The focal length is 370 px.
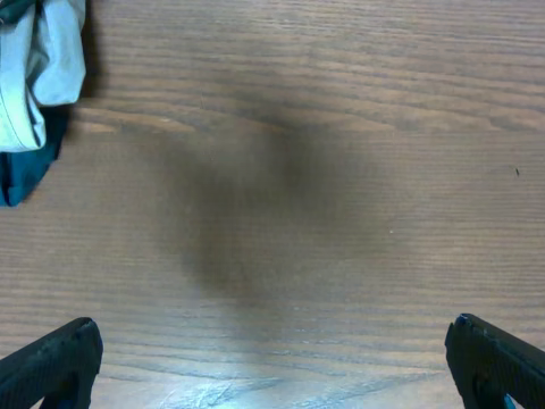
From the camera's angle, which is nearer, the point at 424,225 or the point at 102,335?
the point at 102,335

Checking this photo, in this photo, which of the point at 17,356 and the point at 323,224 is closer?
the point at 17,356

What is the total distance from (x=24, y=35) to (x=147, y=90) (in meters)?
0.086

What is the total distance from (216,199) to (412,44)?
215mm

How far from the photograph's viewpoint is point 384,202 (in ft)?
0.911

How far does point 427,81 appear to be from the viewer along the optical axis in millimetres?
307

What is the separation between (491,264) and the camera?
0.875ft

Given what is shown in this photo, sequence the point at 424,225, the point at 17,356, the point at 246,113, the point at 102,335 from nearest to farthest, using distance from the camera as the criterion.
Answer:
the point at 17,356
the point at 102,335
the point at 424,225
the point at 246,113

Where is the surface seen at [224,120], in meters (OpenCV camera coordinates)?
(-0.038, -0.066, 0.292)

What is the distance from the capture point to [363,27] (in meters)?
0.320

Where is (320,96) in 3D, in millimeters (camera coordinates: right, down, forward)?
(40, -89, 301)

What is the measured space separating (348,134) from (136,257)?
0.184 metres

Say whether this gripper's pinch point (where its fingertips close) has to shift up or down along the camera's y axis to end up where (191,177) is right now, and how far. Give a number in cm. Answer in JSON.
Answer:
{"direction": "up", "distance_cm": 5.4}

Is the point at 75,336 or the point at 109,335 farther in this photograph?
the point at 109,335

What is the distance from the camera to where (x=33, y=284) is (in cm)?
25.5

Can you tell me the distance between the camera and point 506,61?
1.032ft

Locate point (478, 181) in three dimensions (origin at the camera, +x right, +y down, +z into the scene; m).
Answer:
(0.161, -0.018, 0.284)

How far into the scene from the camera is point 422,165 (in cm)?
28.7

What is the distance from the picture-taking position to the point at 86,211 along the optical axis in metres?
0.270

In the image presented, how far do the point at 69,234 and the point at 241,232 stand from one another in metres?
0.123

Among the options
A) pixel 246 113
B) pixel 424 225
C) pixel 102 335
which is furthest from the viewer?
pixel 246 113

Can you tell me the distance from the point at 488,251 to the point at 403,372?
0.356 feet

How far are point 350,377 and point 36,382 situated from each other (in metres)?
0.215

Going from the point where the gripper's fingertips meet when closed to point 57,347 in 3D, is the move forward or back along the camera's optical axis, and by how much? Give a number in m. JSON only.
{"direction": "back", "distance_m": 0.018}

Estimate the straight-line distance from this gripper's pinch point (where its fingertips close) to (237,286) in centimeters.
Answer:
16.7

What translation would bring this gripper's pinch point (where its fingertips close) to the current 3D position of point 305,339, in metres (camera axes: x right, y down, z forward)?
(0.023, 0.058, 0.155)

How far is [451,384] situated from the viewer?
0.801ft
